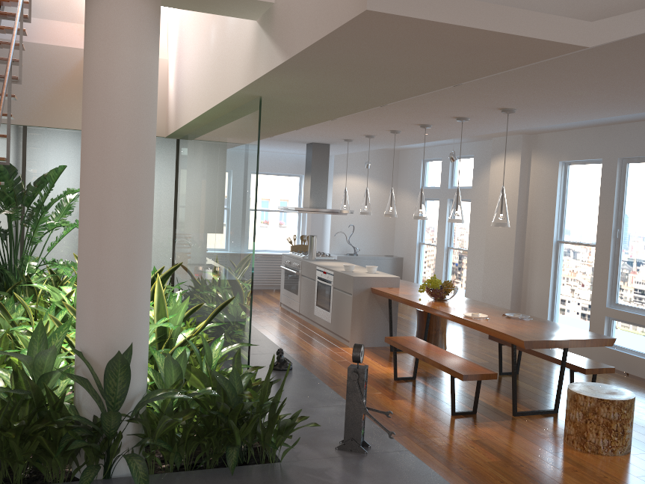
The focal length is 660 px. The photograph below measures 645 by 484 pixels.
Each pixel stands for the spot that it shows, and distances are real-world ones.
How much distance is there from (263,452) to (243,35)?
224cm

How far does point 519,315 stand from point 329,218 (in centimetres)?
643

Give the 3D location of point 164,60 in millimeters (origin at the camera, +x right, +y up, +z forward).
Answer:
(-1683, 1922, 7089)

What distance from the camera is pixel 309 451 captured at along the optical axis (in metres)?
3.43

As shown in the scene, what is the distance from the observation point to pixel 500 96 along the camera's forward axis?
4.95 meters

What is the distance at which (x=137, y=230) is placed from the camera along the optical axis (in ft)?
9.86

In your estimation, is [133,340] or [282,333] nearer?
[133,340]

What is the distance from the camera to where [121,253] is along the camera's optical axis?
297 centimetres

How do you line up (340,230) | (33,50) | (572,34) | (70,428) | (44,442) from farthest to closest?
(340,230), (33,50), (70,428), (44,442), (572,34)

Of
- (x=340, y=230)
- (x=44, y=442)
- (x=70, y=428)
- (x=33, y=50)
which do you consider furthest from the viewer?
(x=340, y=230)

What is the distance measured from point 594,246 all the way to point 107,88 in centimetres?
637

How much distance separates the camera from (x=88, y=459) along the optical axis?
2932mm

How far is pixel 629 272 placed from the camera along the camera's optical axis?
7220mm

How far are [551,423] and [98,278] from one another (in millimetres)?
3854

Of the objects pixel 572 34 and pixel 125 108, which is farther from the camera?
pixel 125 108

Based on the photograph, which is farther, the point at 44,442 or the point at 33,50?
the point at 33,50

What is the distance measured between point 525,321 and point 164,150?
414cm

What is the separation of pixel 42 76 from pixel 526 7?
5.63 meters

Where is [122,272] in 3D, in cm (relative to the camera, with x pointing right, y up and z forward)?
(-90, -14, 298)

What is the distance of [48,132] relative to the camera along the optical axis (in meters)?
6.84

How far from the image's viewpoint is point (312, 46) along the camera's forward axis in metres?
2.60

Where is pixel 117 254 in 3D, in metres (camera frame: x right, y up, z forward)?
(-0.91, -0.06, 2.97)

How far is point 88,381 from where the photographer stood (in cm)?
300
